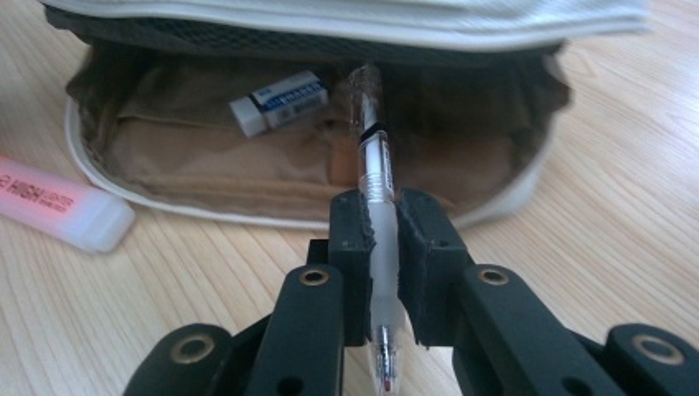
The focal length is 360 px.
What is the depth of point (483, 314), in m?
0.060
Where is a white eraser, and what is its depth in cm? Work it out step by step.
Position in the image: (276, 101)
Endpoints: (236, 121), (323, 85)
Size in the image = sqrt((323 - 236)^2 + (121 - 85)^2) = 94 px
Real size: about 4.6 cm
Depth = focal length * real size / size in the image = 360 * 4.6 / 94 = 17.6 cm
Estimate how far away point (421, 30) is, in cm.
10.0
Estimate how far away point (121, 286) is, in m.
0.145
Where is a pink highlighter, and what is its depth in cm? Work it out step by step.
Position in the image: (58, 205)
Endpoints: (49, 233), (69, 182)
Size in the image = sqrt((69 - 49)^2 + (233 - 182)^2) = 55 px
Real size: about 2.3 cm
Depth = focal length * real size / size in the image = 360 * 2.3 / 55 = 15.1 cm
